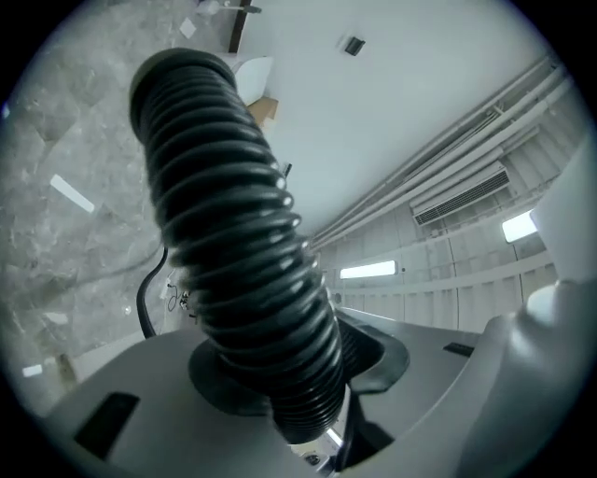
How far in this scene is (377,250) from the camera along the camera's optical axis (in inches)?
90.39

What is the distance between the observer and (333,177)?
2.125 m

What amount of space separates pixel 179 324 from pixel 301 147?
306.6 centimetres

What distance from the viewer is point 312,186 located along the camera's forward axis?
2.366m

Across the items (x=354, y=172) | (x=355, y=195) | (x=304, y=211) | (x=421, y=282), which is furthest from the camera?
(x=304, y=211)

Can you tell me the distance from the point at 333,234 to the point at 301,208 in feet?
3.141

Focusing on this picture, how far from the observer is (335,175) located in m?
2.064

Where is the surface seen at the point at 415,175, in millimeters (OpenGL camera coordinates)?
(1554, 857, -1439)

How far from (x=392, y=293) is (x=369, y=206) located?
1419 millimetres

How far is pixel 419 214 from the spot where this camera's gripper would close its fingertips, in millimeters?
2067

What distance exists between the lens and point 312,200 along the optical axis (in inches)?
107.69

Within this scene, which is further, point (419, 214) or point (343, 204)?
point (343, 204)

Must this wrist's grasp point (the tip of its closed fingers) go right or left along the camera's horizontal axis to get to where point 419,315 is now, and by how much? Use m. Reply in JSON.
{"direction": "right", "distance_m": 1.516}

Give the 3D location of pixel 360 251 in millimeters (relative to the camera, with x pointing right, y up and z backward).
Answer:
(1273, -216, -2706)

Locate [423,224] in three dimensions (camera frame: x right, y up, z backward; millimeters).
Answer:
(1627, 212, -1452)

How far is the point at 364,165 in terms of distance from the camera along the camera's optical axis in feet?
5.910

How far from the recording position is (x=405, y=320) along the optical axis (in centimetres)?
146.5

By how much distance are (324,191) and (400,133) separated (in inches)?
59.13

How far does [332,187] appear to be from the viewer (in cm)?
232.5

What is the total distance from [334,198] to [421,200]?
1487 millimetres

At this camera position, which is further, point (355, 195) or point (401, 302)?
point (355, 195)

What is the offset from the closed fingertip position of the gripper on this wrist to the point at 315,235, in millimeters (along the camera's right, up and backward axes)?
(533, 207, -4034)

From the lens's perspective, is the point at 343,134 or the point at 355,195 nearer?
the point at 343,134

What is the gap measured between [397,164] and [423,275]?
1.578 m

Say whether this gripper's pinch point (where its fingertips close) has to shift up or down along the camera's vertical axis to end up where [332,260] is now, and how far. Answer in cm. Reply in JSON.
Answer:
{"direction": "down", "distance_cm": 47.1}

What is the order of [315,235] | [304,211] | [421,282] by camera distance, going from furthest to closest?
[315,235] > [304,211] > [421,282]

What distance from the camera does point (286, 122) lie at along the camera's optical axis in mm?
1380
